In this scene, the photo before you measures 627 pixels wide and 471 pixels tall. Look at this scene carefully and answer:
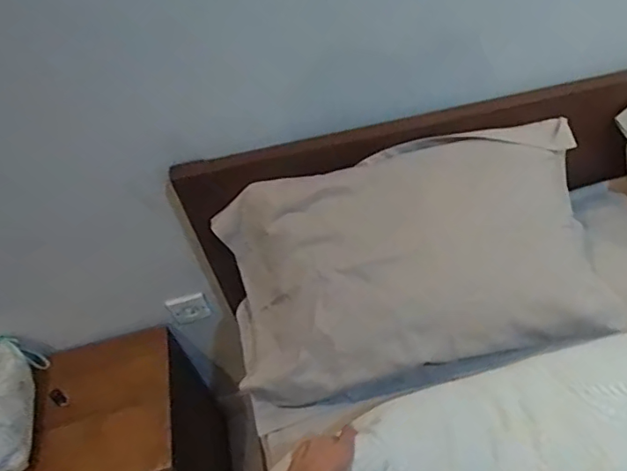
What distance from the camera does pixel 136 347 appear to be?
4.061ft

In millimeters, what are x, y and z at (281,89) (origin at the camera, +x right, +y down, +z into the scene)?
(-51, -248, 943)

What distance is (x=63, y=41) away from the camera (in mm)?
590

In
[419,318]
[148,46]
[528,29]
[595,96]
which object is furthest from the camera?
[528,29]

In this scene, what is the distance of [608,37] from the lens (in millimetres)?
1218

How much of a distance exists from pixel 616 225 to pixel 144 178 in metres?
0.94

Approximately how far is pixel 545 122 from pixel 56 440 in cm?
114.6

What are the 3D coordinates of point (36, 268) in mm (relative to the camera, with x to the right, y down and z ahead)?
(-495, 61, 1046)

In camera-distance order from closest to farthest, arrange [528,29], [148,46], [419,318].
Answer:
[148,46], [419,318], [528,29]

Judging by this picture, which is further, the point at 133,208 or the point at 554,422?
the point at 133,208

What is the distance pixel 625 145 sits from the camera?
1.07 metres

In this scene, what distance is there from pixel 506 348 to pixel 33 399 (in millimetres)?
924

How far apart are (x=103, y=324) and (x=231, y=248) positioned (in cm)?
38.6

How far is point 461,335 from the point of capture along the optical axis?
89.6 cm

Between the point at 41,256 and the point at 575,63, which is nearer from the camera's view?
the point at 41,256

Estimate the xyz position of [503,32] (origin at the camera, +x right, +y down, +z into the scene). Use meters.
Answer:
(0.411, -0.439, 1.137)

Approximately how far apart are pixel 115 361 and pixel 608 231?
3.584ft

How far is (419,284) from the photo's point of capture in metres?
0.90

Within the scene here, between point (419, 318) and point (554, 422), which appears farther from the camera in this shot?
point (419, 318)

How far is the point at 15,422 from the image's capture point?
1.10 meters

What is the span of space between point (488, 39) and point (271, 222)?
2.021ft

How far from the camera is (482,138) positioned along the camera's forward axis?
100.0 centimetres

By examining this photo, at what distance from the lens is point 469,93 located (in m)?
1.22
